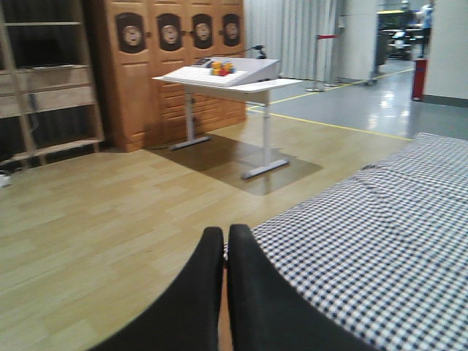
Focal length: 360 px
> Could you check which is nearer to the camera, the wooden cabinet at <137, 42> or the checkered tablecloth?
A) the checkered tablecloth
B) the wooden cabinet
A) the checkered tablecloth
